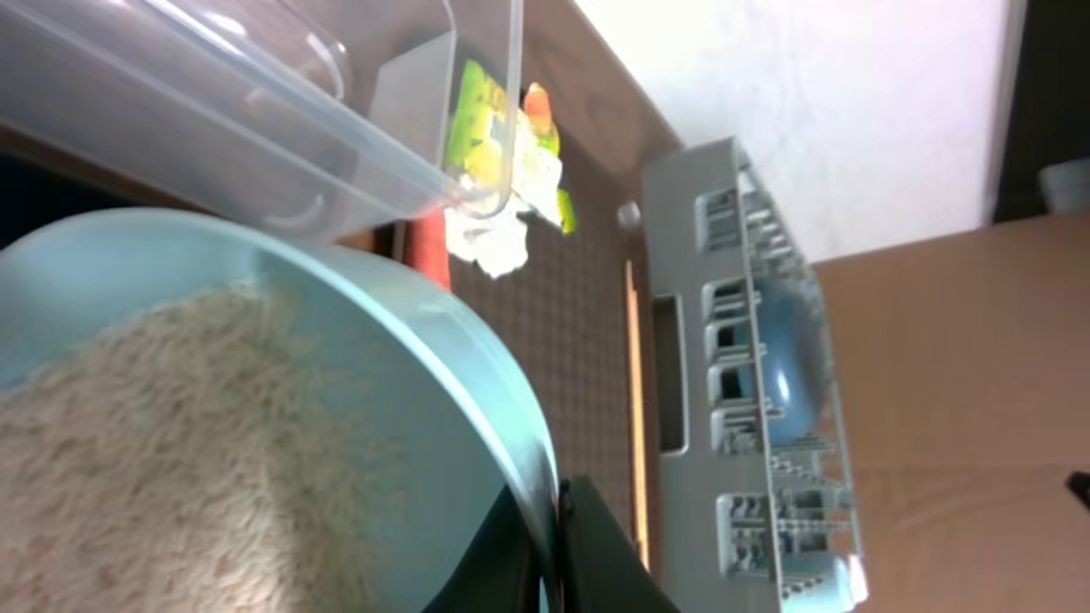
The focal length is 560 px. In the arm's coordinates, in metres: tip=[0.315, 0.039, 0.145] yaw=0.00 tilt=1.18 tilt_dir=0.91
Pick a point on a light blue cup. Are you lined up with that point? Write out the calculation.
Light blue cup: at (111, 263)
Going straight down, the gripper lands at: (259, 503)
Offset right in the image ≈ -0.047 m
Offset up in the image ≈ 0.047 m
Image right, in the arm's axes = (cos(yaw), sin(yaw)) = (cos(0.00), sin(0.00)) = (1.000, 0.000)
Image up, in the arm's axes = (-sin(yaw), cos(yaw)) = (0.000, 1.000)
Move = offset right × image right + offset up × image up = -0.047 × (1.000, 0.000) + 0.047 × (0.000, 1.000) = (-0.047, 0.047) m
Goal = tip + move = (0.315, 0.039) + (-0.047, 0.047) = (0.268, 0.086) m
Distance to move = √((-0.047)² + 0.047²) = 0.066 m
Lined up (within 0.02 m)? 0.066 ≥ 0.02, so no
